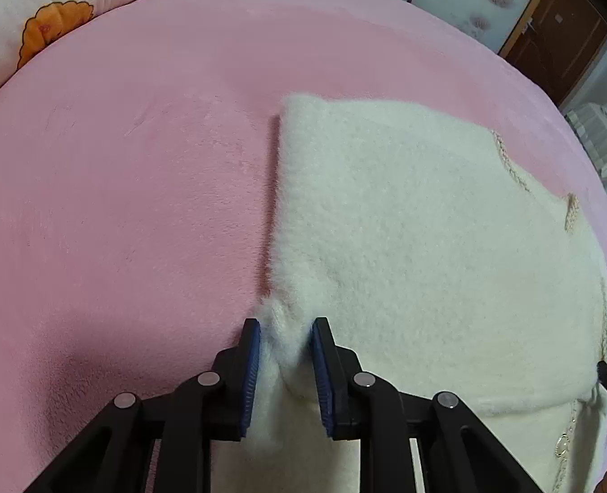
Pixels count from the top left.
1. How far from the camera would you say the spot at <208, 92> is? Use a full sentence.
From where the picture was taken, the spot at <208, 92> is about 0.183 metres away.
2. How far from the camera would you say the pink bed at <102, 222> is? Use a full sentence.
From where the picture was taken, the pink bed at <102, 222> is about 0.121 metres away.
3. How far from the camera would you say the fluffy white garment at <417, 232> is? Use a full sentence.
From where the picture was taken, the fluffy white garment at <417, 232> is about 0.143 metres away.
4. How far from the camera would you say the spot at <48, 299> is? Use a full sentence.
From where the picture was taken, the spot at <48, 299> is about 0.094 metres away.
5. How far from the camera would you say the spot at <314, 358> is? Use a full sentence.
From where the picture was taken, the spot at <314, 358> is about 0.097 metres away.
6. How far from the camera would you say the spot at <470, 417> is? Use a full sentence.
From where the picture was taken, the spot at <470, 417> is about 0.056 metres away.
